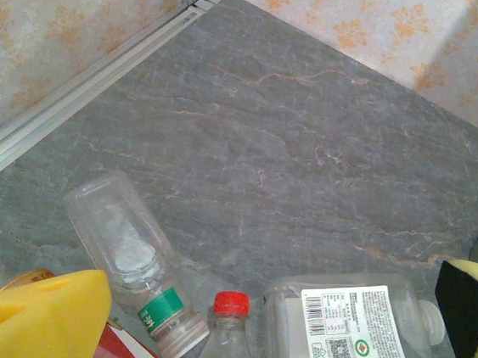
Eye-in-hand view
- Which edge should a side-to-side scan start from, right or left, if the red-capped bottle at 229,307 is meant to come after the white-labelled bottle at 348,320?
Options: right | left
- right
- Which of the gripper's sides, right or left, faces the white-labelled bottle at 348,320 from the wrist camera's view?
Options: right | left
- right
